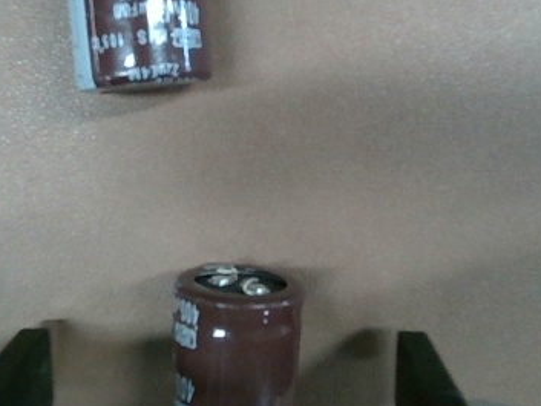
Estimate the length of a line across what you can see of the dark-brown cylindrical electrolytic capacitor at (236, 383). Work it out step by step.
Physical span ≈ 2.6 cm
Edge pixels: (177, 382), (295, 384)
Apparent span = √((295 − 177)² + (384 − 382)²) = 118 px
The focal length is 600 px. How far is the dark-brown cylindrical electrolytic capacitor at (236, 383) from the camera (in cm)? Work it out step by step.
Depth = focal length × physical span / apparent span = 600 × 2.6 / 118 = 13.2 cm
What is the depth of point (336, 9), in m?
0.149
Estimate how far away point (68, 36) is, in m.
0.147
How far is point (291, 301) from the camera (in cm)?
12.9
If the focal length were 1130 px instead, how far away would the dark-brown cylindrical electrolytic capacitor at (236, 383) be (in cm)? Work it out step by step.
Depth = focal length × physical span / apparent span = 1130 × 2.6 / 118 = 24.9 cm
